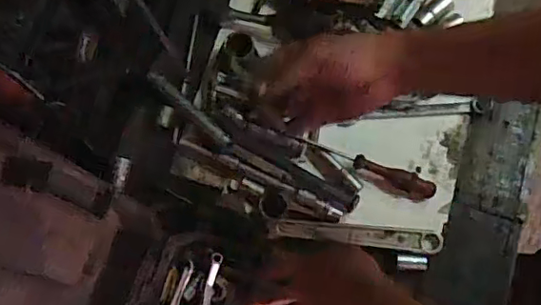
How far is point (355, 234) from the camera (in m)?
0.719
